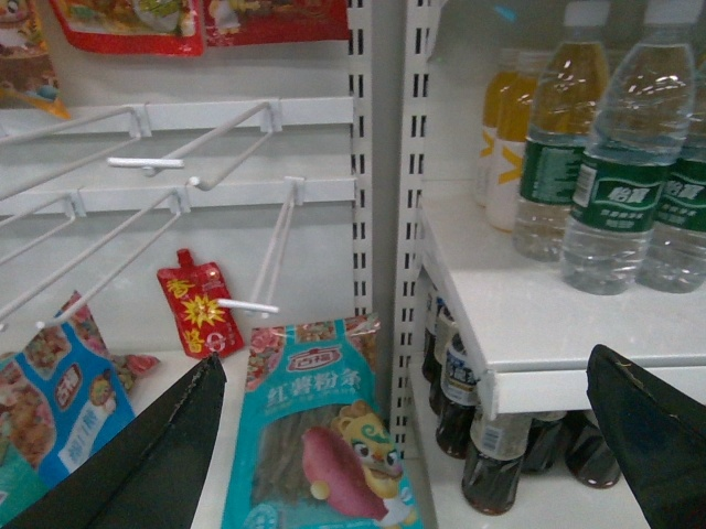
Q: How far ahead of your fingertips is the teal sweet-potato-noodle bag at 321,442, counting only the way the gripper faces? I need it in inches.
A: 9.9
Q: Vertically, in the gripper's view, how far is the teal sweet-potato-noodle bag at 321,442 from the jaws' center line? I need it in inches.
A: 13.2 down
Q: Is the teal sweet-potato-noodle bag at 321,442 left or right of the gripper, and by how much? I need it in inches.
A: 2.0 left
